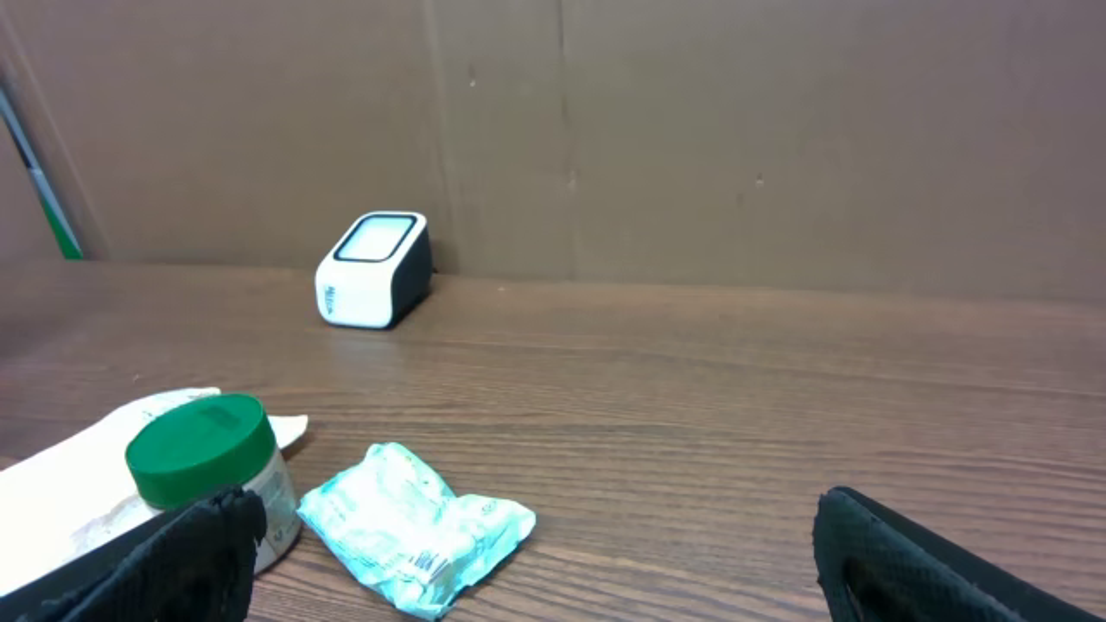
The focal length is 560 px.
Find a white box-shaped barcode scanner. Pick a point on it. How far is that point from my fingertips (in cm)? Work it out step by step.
Where the fingertips would meet: at (546, 514), depth ≈ 9.5 cm
White box-shaped barcode scanner: at (374, 270), depth ≈ 55.6 cm
Ahead = object depth - fingertip depth = 55.6 - 9.5 = 46.1 cm
Right of the fingertips ≈ -17.2 cm
Down from the fingertips ≈ -7.3 cm
Straight-line distance = √(ahead² + right² + down²) = √(46.1² + (-17.2)² + (-7.3)²) = 49.7 cm
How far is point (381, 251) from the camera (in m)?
0.576
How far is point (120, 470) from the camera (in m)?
0.345
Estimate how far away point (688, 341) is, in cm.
50.9
